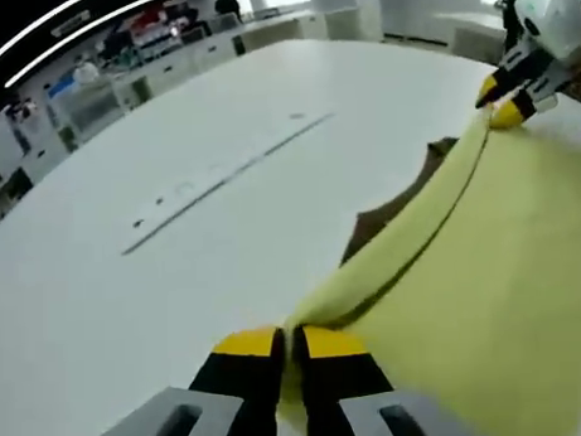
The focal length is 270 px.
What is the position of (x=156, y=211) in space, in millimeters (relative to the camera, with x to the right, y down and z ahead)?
(-141, -7, 257)

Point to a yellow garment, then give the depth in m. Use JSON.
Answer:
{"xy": [504, 284], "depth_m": 0.124}

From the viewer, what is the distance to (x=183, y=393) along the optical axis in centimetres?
5.8

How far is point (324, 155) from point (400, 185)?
0.279 feet

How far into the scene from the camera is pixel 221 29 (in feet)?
9.689

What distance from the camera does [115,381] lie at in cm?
13.5

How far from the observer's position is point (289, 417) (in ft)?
0.365

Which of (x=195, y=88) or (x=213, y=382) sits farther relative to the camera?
(x=195, y=88)

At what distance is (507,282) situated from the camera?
0.406 feet

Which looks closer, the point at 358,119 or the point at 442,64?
the point at 358,119

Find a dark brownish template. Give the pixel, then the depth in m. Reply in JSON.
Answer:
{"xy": [385, 221], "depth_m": 0.184}

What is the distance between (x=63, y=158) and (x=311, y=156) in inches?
80.97

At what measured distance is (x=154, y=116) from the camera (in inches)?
19.90

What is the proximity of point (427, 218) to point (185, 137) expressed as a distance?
34.6 cm

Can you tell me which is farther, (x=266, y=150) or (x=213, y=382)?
(x=266, y=150)

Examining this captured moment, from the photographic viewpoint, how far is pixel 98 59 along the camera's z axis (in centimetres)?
395.1

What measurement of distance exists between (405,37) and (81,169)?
5078mm

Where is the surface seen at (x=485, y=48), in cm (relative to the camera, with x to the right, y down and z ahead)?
(134.9, -115.7, 118.3)

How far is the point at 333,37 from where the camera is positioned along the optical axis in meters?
3.314
